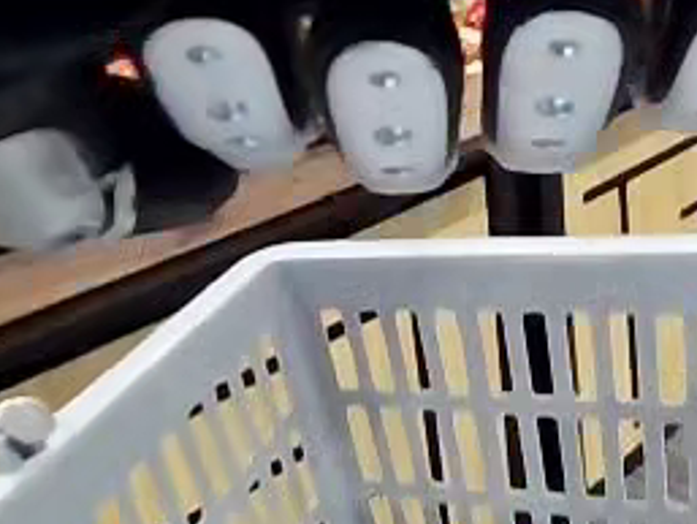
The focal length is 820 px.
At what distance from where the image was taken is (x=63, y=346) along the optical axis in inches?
22.52

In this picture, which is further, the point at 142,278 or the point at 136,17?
the point at 142,278

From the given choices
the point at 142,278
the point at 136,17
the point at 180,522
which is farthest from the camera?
the point at 142,278

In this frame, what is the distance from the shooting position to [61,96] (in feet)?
0.27

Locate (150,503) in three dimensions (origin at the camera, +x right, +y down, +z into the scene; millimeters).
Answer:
(-55, 67, 241)

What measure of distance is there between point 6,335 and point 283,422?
0.31m

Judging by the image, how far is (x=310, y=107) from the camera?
0.292 feet

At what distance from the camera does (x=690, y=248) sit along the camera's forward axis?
0.25 meters

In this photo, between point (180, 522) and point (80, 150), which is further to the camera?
point (180, 522)

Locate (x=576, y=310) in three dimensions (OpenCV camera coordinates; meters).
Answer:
(0.079, 0.016, 0.279)

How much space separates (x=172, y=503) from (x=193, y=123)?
18.1 cm

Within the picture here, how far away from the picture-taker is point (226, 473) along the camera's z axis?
278mm

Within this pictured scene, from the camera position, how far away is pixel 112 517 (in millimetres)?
231

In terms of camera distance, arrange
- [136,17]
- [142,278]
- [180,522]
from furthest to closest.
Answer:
[142,278]
[180,522]
[136,17]

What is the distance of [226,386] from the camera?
0.971ft

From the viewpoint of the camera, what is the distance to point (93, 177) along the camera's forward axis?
92 mm

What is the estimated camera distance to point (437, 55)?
0.08 m

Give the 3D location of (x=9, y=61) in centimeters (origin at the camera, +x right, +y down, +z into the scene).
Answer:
(-2.8, -1.7, 6.9)

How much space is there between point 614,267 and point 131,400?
0.16m

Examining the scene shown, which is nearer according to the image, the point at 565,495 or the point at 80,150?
the point at 80,150

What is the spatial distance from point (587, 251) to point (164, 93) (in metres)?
0.21

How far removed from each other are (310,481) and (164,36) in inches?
11.14
